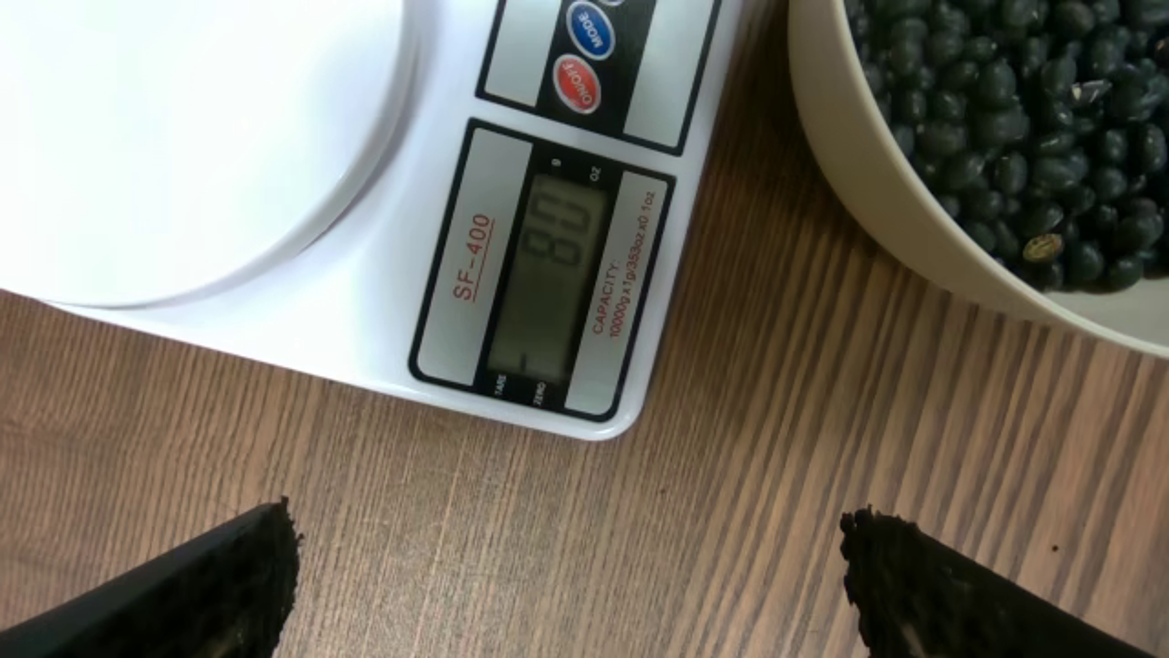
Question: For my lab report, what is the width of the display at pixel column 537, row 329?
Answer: 0.8in

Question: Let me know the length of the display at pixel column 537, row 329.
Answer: 2.0in

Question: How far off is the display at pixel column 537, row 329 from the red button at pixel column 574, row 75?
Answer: 2.6in

